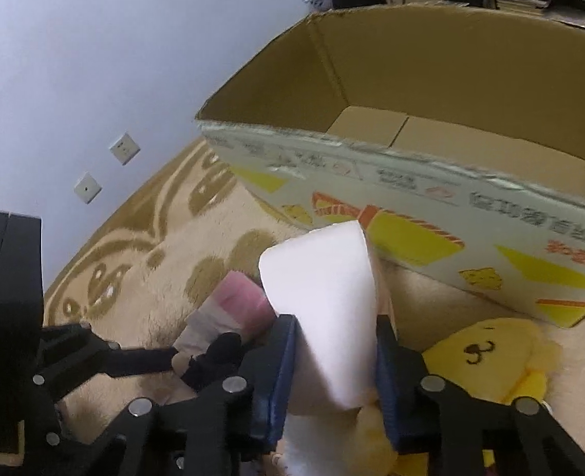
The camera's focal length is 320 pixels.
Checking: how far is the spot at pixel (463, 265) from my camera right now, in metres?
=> 0.145 metres
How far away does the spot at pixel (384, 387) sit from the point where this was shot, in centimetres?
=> 8.6 centimetres
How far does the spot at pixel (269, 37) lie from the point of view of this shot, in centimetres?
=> 104.1 centimetres
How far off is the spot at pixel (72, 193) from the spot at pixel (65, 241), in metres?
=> 0.206 metres
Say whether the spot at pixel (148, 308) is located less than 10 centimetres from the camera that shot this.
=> No
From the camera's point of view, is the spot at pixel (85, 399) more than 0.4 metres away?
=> No
